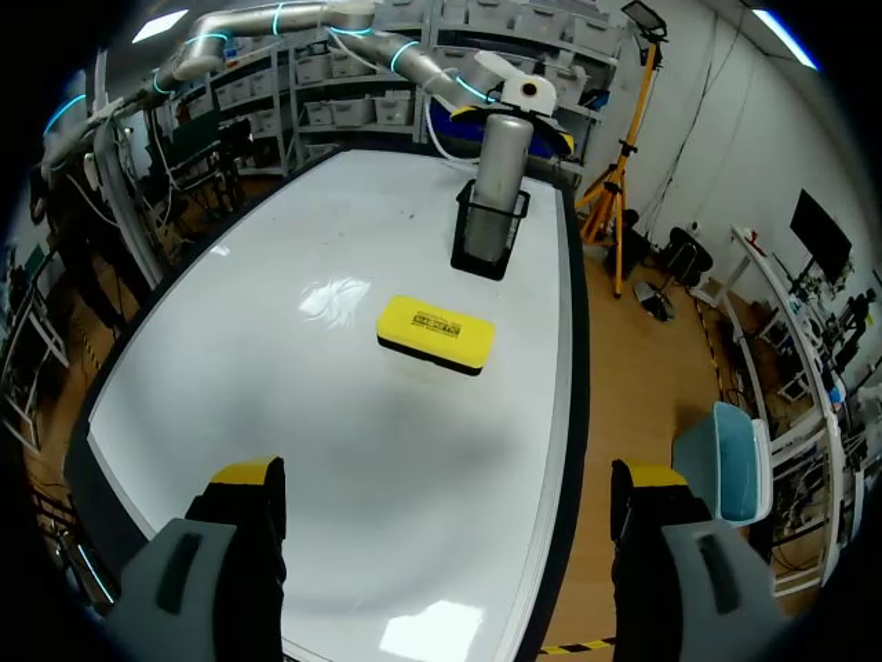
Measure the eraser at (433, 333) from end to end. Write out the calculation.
Actual size ≈ 11.1 cm
Edges: (379, 317), (489, 351)
Size in pixels = √((489 - 379)² + (351 - 317)²) = 115 px
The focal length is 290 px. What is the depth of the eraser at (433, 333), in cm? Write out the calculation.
Distance = focal length × actual size / size in pixels = 290 × 11.1 / 115 = 28.0 cm
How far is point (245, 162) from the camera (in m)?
2.11
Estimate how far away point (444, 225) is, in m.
0.43
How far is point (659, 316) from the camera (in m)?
1.56
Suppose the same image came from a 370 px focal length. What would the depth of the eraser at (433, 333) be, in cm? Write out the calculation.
Distance = focal length × actual size / size in pixels = 370 × 11.1 / 115 = 35.7 cm
